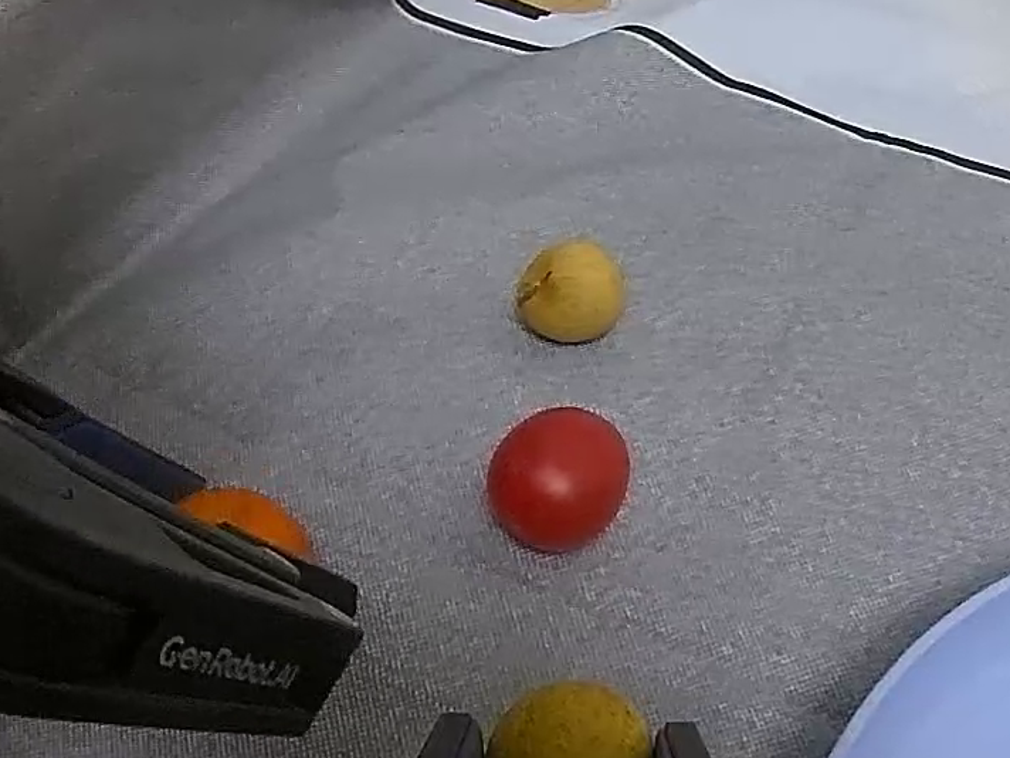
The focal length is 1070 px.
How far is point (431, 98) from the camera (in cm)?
35.6
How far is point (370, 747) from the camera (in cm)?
21.6
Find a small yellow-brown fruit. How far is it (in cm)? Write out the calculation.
Position in the image: (568, 290)
Edges: (515, 290), (623, 290)
Size in the image = 623 - 515 = 108 px
True size ≈ 2.8 cm
Distance = focal length * true size / size in the image = 1070 * 2.8 / 108 = 27.7 cm
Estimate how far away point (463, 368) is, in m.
0.280
